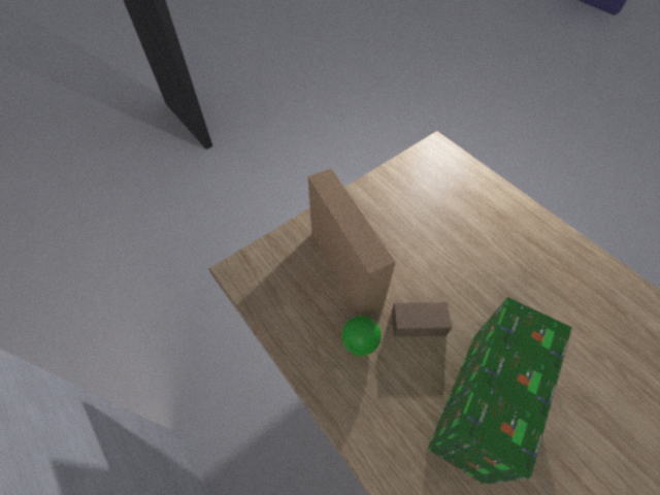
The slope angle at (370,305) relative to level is 90 deg.
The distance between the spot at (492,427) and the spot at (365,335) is 214 millimeters.
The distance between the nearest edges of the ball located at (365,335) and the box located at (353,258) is 9 millimeters.
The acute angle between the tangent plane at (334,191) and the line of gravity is 90 deg.
